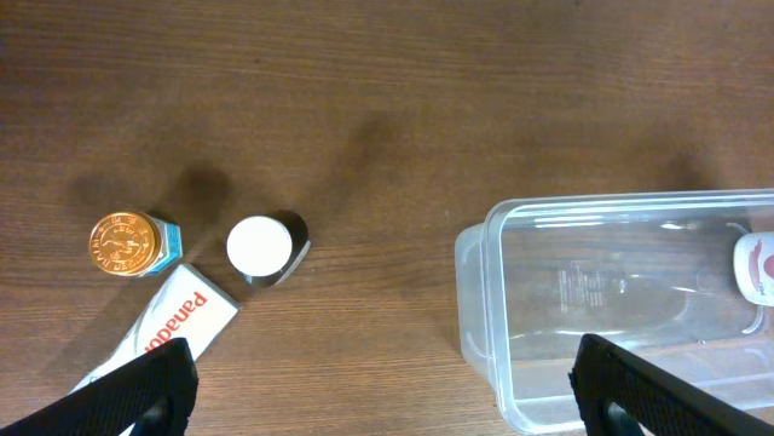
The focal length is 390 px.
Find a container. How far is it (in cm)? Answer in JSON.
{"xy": [136, 244], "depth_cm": 23.9}
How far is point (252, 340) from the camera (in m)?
0.29
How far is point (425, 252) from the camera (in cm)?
31.9
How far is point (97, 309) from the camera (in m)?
0.28
